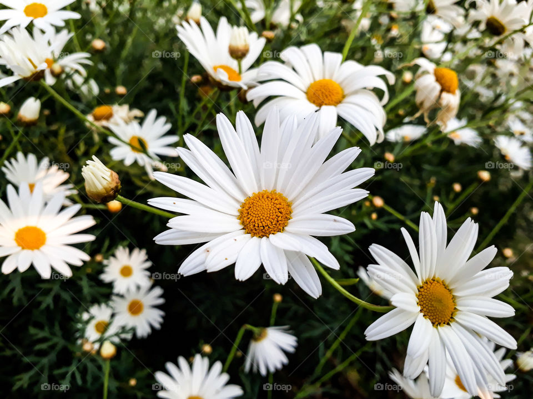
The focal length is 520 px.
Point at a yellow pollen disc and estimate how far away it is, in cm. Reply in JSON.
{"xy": [265, 213], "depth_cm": 14.5}
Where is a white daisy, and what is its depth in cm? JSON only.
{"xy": [263, 200], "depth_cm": 14.8}
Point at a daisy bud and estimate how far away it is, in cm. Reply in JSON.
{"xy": [100, 181], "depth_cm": 13.8}
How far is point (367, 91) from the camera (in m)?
0.18
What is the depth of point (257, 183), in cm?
15.3
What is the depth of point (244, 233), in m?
0.14
